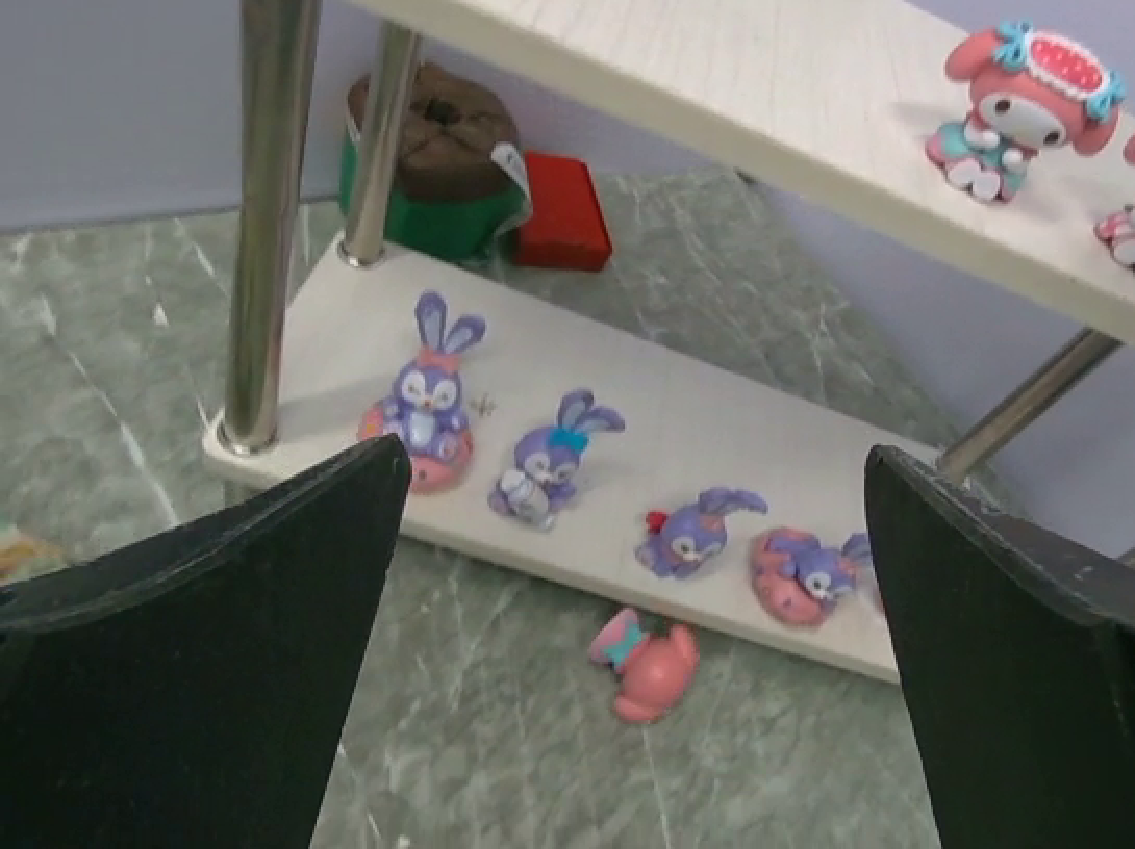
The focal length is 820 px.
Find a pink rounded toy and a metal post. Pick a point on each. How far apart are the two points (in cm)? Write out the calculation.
Pink rounded toy: pixel (654, 669), depth: about 46.7 cm
Metal post: pixel (280, 9), depth: about 25.7 cm
Gap across the image: about 31.1 cm
Depth gap = 46.7 - 25.7 = 21.0 cm
Total distance = sqrt(gap across the image^2 + depth gap^2) = sqrt(31.1^2 + 21.0^2) = 37.5 cm
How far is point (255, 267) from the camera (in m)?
0.334
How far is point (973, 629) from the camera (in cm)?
9.7
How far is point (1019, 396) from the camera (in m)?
0.570
